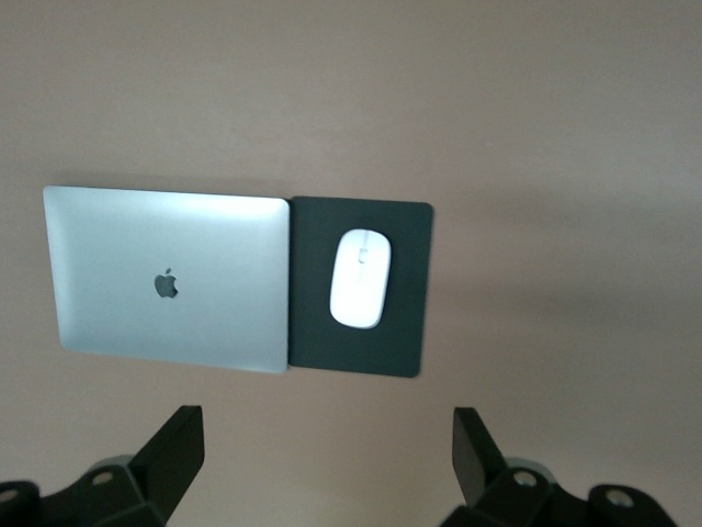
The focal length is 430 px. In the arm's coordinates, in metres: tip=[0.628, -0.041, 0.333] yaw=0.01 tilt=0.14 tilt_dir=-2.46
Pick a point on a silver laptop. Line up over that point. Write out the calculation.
Silver laptop: pixel (167, 275)
Where the gripper would land: (377, 274)
Offset right in the image ≈ -0.252 m
Offset up in the image ≈ -0.002 m
Image right, in the arm's axes = (cos(yaw), sin(yaw)) = (cos(0.01), sin(0.01)) = (1.000, 0.010)
Image up, in the arm's axes = (-sin(yaw), cos(yaw)) = (-0.010, 1.000)
Move = offset right × image right + offset up × image up = -0.252 × (1.000, 0.010) + (-0.002) × (-0.010, 1.000) = (-0.252, -0.005) m
Target = tip + move = (0.628, -0.041) + (-0.252, -0.005) = (0.376, -0.046) m
Distance to move = √((-0.252)² + (-0.005)²) = 0.252 m
Lined up already (within 0.02 m)? 0.252 ≥ 0.02, so no
